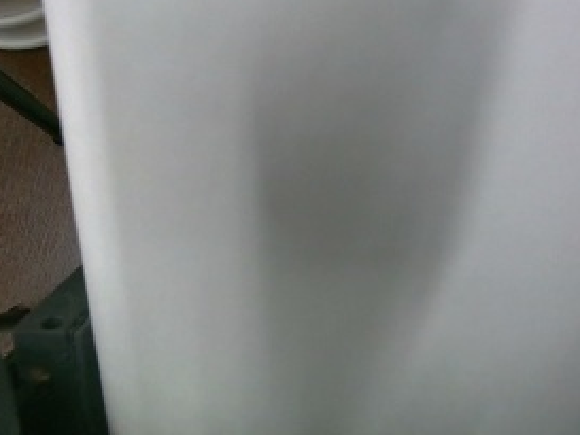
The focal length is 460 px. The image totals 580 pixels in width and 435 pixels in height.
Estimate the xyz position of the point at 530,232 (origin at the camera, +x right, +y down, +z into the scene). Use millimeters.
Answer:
(25, 2, 48)

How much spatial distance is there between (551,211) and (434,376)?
0.02 meters

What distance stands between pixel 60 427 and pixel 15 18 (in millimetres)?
138

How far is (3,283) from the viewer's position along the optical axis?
15.4 centimetres

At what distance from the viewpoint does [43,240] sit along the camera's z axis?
0.16 meters

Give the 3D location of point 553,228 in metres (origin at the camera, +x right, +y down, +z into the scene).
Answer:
(0.028, 0.001, 0.048)

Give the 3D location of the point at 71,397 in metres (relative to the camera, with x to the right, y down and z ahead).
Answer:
(-0.031, 0.026, 0.065)

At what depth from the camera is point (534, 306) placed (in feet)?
0.17

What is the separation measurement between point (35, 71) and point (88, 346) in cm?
13.8

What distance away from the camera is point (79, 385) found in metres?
0.06

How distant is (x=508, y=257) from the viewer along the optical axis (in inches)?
1.92

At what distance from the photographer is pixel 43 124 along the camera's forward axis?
0.14 m

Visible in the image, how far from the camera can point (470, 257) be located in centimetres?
4.9

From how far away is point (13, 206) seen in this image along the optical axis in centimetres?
15.7

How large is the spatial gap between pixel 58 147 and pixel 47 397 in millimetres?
119

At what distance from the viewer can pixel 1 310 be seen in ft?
0.50
